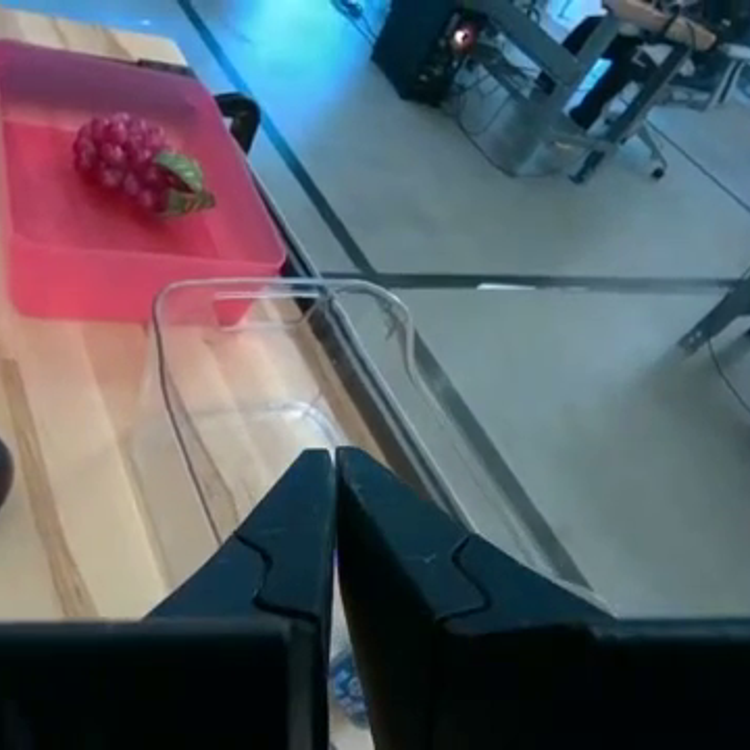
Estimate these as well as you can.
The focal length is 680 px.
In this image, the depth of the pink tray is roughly 41.4cm.
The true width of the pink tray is 19.1cm.
